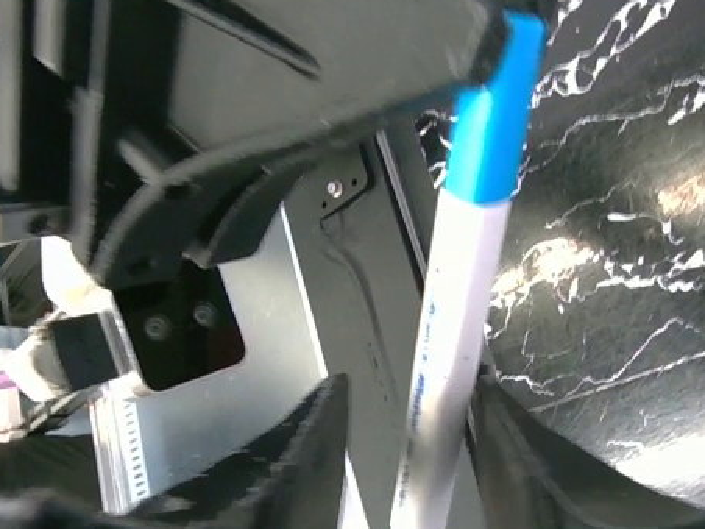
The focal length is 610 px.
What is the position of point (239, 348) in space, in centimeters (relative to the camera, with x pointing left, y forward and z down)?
(4.0, 22.1, 3.0)

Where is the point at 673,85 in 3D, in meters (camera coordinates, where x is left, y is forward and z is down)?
(-0.201, 0.371, -0.113)

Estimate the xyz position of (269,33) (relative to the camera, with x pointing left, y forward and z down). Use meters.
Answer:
(0.015, 0.121, -0.043)

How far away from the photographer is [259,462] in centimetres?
9.2

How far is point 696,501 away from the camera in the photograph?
0.33m

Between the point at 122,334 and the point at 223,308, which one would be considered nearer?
the point at 122,334

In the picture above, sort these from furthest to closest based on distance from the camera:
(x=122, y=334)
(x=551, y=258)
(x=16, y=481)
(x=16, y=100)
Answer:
(x=16, y=481), (x=551, y=258), (x=122, y=334), (x=16, y=100)

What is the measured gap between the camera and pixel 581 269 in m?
0.40

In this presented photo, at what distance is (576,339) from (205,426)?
442mm

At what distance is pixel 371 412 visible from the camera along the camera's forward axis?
1.680ft

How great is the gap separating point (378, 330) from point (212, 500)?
443 mm

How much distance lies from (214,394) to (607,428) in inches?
17.11

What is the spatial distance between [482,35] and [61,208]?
4.68 inches

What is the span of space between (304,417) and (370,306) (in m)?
0.41

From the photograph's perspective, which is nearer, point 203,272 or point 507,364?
point 203,272

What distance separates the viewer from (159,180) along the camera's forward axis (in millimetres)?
141

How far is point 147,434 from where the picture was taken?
76.8 cm

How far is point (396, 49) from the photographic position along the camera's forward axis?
102 mm

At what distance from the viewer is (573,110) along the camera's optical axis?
0.42 meters

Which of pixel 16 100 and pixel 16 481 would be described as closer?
pixel 16 100

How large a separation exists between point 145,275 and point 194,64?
5.9 cm

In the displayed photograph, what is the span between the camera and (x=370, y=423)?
512 mm

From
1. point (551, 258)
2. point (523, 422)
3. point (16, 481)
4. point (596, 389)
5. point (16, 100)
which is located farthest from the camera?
point (16, 481)
